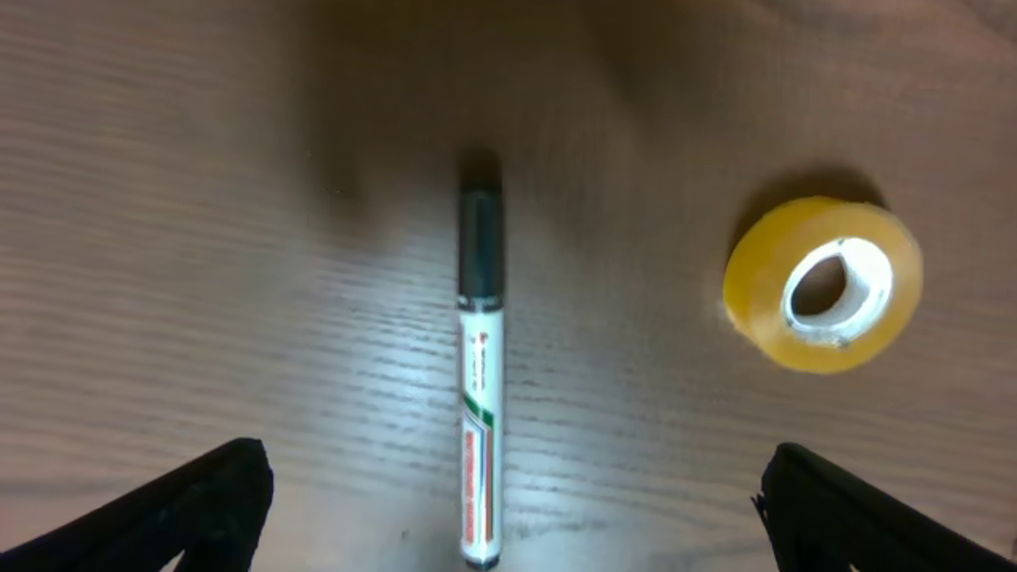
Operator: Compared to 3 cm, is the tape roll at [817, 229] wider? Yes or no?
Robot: Yes.
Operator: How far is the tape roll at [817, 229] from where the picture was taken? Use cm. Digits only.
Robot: 15.5
